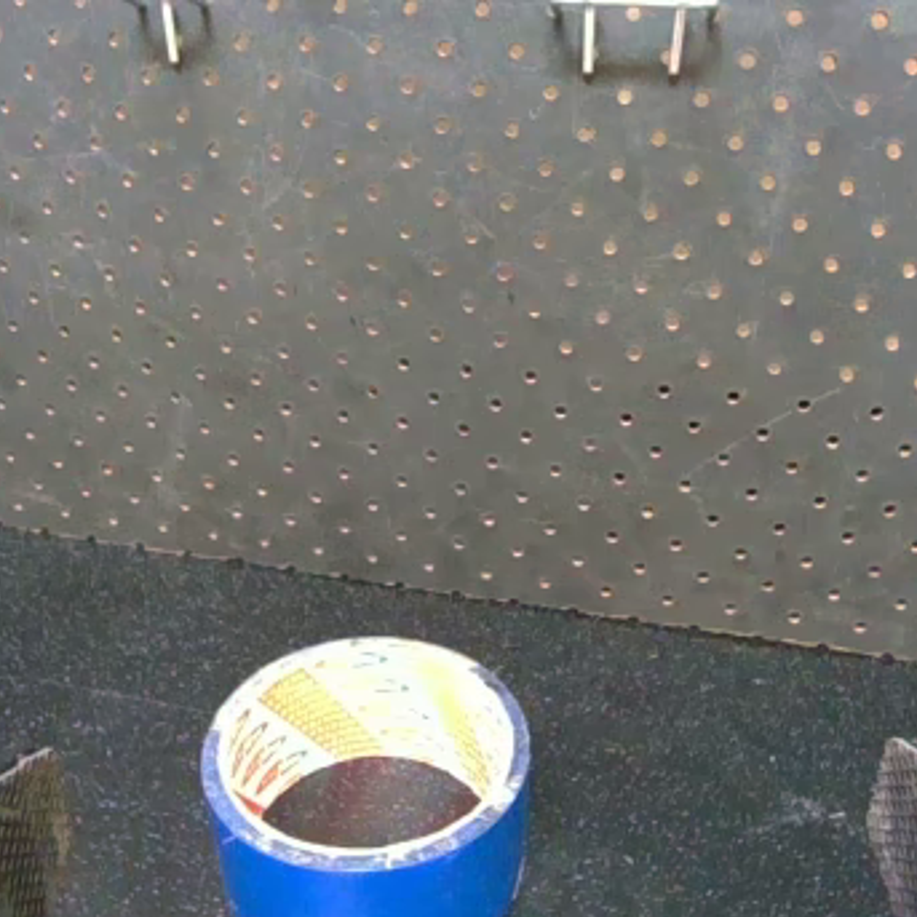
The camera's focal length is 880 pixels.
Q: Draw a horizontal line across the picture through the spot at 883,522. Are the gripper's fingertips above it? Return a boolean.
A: False.
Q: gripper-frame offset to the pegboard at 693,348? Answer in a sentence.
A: Using the gripper's own axes, the move from the fingertips to the pegboard at 693,348 is 7.7 cm right, 3.4 cm down and 23.8 cm forward.
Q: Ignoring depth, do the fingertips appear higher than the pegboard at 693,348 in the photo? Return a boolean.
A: False.
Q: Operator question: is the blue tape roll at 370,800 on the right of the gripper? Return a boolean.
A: False
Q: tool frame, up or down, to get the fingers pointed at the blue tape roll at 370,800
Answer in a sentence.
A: To aim directly at the blue tape roll at 370,800, the end effector must shift, in its own frame, down.
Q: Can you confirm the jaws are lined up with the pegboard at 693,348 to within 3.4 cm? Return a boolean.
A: False
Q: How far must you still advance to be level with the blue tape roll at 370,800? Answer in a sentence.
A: For the fingertips to be even with the blue tape roll at 370,800, the arm must advance 13.4 cm.
